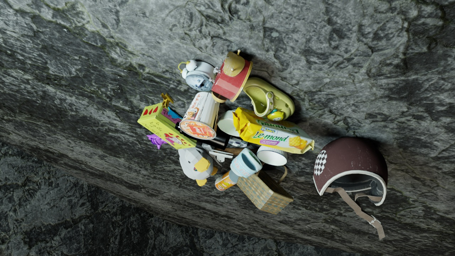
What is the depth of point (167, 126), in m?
1.24
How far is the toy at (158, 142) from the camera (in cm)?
146.9
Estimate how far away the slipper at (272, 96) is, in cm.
95.2
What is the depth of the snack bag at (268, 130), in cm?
99.9
